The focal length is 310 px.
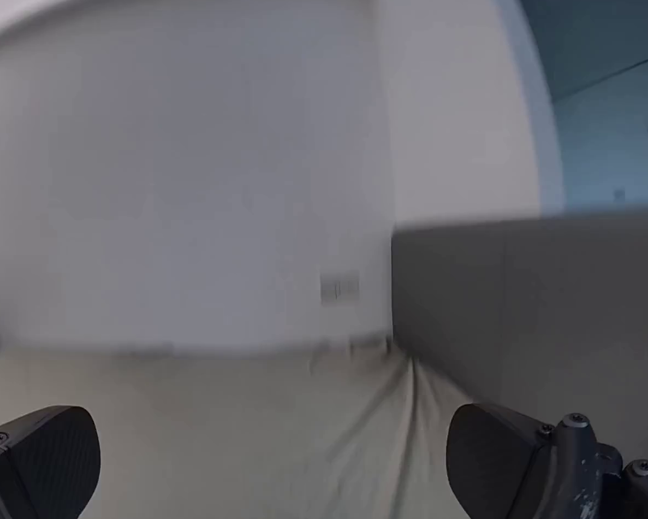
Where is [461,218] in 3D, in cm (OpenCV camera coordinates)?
(45.0, -13.1, 95.5)

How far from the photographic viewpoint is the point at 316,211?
4.512 ft

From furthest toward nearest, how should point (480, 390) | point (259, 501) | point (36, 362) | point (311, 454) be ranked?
1. point (36, 362)
2. point (480, 390)
3. point (311, 454)
4. point (259, 501)

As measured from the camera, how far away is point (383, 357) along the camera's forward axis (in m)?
1.373

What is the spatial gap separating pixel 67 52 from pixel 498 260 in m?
2.297

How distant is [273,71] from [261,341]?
1298mm

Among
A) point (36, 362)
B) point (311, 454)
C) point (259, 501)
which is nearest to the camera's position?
point (259, 501)

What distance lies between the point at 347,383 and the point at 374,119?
119.8 cm

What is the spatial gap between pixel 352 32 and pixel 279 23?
0.400 m

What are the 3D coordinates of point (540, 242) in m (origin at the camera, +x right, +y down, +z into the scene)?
(0.460, -0.033, 0.562)

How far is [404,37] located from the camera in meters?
1.095

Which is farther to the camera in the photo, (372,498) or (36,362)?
(36,362)

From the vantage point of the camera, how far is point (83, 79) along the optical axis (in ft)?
3.753

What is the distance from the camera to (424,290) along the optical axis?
1.101 m

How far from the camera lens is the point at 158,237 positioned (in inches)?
49.26

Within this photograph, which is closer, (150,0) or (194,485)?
(194,485)

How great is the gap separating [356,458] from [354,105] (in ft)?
4.723

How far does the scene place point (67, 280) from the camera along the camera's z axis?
45.48 inches

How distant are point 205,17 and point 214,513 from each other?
2043 mm

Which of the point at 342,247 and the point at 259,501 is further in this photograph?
the point at 342,247

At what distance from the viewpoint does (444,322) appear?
96.6 centimetres

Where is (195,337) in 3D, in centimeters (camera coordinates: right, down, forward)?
(-57.2, 35.8, 128.2)

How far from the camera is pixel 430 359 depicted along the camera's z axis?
1.047 meters
